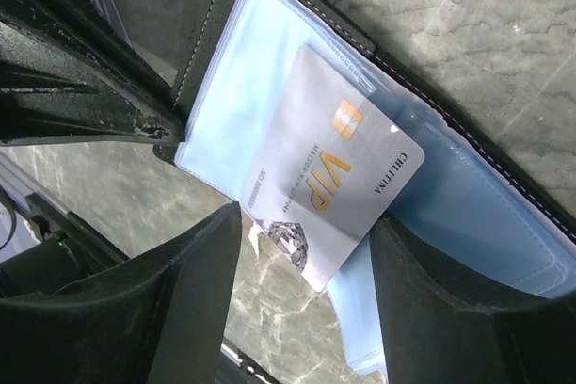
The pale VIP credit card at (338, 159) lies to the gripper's right.
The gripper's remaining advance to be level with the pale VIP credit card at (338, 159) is 0.007 m.
